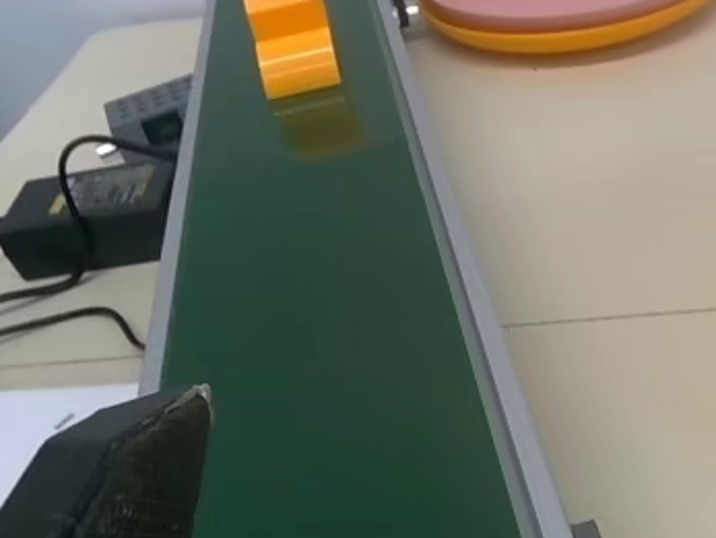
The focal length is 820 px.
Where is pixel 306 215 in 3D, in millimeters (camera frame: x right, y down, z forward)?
(-17, -17, 279)

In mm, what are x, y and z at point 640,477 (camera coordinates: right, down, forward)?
(94, 70, 262)

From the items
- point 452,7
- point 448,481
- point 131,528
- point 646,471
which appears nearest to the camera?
point 131,528

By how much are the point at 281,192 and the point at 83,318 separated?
0.533 feet

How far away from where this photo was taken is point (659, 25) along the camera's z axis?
1.597 ft

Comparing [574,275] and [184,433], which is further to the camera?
[574,275]

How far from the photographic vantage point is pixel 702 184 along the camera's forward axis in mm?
378

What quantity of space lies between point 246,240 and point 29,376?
0.16 m

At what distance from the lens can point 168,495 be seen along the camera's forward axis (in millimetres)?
86

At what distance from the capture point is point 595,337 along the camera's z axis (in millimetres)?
318

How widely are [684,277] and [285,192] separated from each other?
0.17 metres

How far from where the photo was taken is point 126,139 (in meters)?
0.51

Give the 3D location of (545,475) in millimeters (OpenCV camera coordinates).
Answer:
(41, 45, 173)

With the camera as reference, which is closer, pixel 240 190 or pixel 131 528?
pixel 131 528

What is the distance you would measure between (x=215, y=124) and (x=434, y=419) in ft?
0.67

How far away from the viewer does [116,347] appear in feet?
1.25

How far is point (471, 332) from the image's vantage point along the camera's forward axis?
0.21 meters

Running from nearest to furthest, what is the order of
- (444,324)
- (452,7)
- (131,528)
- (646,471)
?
1. (131,528)
2. (444,324)
3. (646,471)
4. (452,7)

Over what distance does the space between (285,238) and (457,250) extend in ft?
0.19

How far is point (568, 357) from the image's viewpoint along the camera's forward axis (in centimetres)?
31.4

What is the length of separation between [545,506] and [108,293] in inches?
11.91

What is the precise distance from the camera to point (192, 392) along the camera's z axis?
0.10m

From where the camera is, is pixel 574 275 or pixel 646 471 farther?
pixel 574 275
